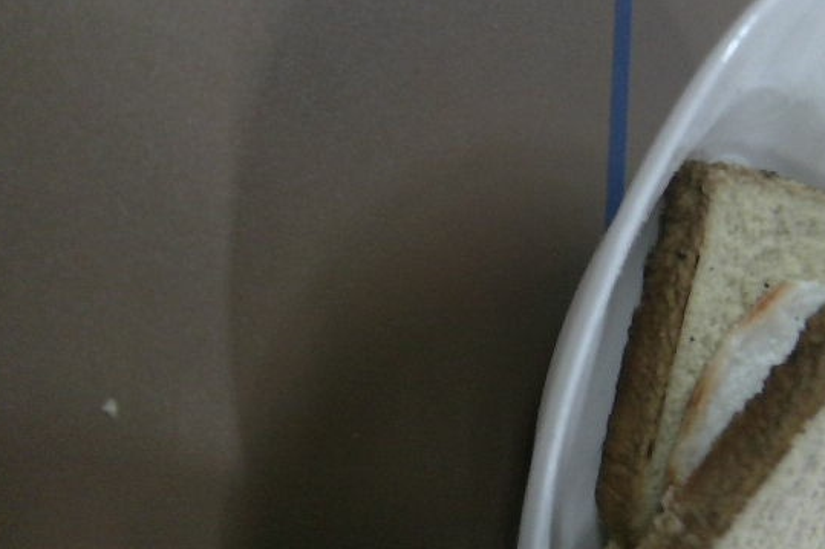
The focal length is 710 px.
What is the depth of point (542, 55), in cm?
19.7
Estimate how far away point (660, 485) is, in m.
0.16
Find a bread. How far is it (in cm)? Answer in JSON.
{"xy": [729, 243], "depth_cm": 16.1}
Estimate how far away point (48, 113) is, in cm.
10.8
